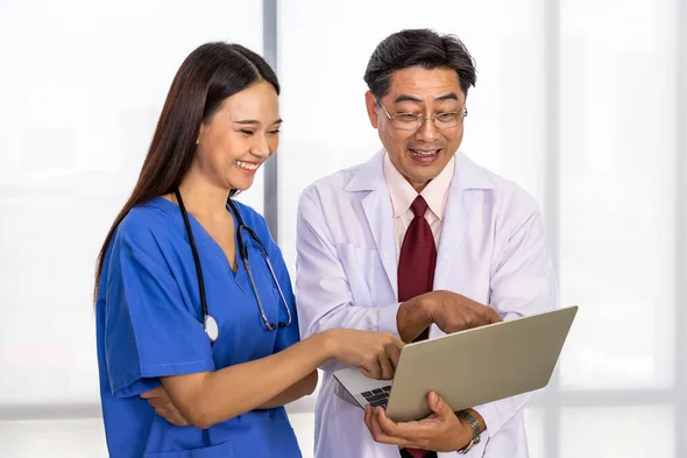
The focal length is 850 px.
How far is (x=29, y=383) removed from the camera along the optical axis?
3.66m

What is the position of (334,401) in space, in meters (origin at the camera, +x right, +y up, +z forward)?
(-0.02, -0.39, 1.91)

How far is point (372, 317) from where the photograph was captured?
1.74 m

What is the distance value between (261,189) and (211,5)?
2.62 feet

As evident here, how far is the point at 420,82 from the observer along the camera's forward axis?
1827mm

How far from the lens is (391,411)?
4.90 ft

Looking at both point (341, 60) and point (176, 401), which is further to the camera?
point (341, 60)

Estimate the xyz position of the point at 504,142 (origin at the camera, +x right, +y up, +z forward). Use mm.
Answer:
(710, 380, 3748)

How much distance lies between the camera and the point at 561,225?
3.80 metres

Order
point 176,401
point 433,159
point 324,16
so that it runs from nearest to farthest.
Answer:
point 176,401 → point 433,159 → point 324,16

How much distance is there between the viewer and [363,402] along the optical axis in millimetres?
1553

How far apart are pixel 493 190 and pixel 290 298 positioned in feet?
1.89

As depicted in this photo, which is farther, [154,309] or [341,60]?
[341,60]

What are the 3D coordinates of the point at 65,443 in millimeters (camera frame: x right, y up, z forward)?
(-1195, -922, 3658)

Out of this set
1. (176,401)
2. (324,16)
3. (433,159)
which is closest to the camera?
(176,401)

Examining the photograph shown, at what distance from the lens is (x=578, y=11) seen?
148 inches

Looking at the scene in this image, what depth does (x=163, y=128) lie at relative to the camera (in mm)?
1449

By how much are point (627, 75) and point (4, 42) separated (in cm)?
269

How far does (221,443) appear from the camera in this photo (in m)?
1.45

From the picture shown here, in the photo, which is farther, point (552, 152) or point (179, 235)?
point (552, 152)

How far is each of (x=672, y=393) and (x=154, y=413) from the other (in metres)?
3.12

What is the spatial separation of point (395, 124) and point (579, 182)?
2.16 metres

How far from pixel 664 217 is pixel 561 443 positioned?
113cm
